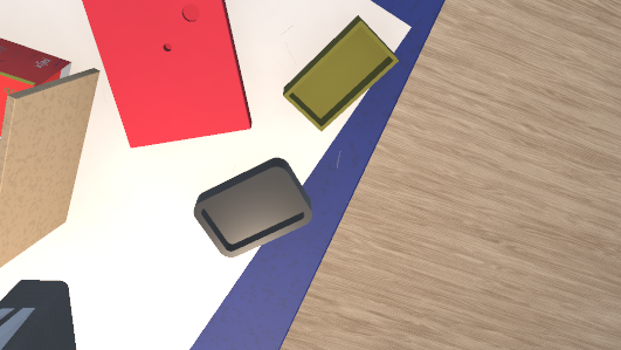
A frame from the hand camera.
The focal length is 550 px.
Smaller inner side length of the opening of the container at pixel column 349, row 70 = 34 mm
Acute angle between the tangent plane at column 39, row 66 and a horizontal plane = 90 deg
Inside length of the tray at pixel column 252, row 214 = 74 mm
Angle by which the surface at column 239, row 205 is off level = 0 deg
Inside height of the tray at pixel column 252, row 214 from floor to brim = 11 mm
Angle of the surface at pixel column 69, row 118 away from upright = 15 deg
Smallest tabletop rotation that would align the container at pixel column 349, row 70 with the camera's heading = 48 deg
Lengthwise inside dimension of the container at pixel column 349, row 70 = 71 mm
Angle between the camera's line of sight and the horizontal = 63 deg
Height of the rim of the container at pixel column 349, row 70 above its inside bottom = 17 mm
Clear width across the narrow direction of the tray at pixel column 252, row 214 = 46 mm
